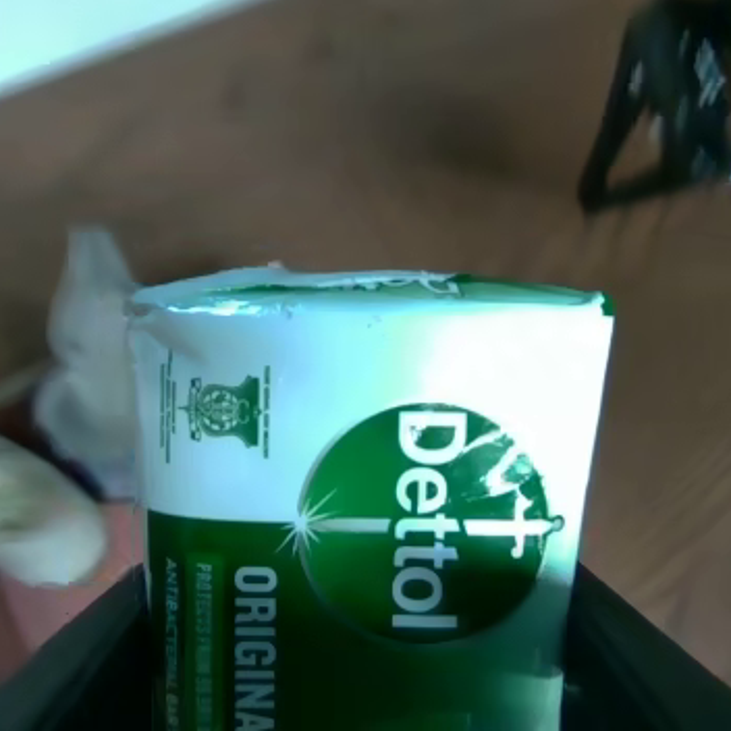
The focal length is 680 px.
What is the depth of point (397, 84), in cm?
52.7
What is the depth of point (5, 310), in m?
0.404
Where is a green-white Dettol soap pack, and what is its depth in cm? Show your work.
Location: (368, 401)
Opposite edges: (144, 499), (582, 499)
Span in the image = 582 - 144 = 438 px
True span ≈ 4.8 cm
Depth = focal length · true span / span in the image = 680 · 4.8 / 438 = 7.5 cm
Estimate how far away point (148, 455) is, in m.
0.074
